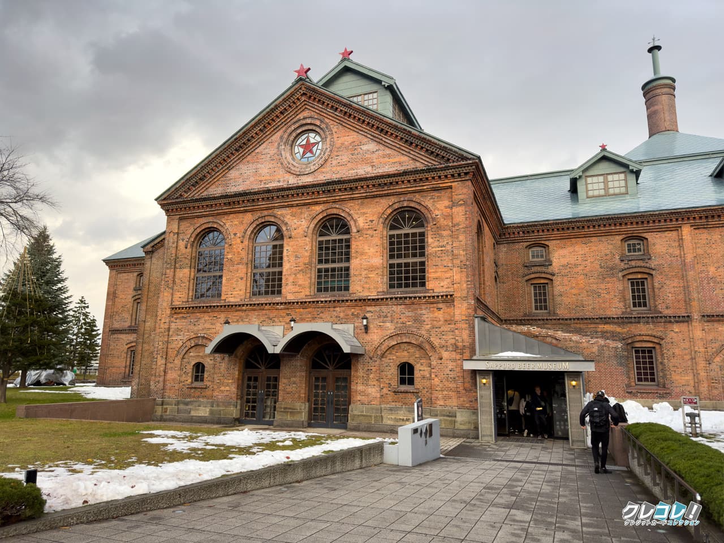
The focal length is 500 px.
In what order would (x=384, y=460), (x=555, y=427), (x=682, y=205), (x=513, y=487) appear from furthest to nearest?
(x=682, y=205), (x=555, y=427), (x=384, y=460), (x=513, y=487)

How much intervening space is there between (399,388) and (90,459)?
10465 millimetres

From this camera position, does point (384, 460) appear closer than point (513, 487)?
No

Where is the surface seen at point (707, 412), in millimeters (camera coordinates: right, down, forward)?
(14083, 5755, 20359)

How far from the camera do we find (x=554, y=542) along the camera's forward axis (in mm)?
6238

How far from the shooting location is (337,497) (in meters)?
8.34

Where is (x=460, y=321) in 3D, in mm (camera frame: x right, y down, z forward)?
(3391, 1730, 17250)

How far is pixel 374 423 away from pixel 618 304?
13.9 meters

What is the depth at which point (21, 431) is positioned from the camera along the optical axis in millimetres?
13844

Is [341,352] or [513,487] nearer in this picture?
[513,487]

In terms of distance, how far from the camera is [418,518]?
7117 mm

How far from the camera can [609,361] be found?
23.4 meters

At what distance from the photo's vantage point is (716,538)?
5.68 meters

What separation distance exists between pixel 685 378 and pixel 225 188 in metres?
22.2

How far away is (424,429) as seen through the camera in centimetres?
1229

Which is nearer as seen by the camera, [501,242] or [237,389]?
[237,389]

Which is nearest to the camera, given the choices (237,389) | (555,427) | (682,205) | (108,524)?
(108,524)

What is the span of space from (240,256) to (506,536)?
17.0 metres

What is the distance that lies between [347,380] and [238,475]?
10.6m

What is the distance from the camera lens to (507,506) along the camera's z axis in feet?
26.1

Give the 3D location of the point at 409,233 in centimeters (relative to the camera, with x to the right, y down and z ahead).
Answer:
(181, -146, 1912)

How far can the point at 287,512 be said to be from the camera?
23.9 feet

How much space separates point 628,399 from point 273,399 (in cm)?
1600
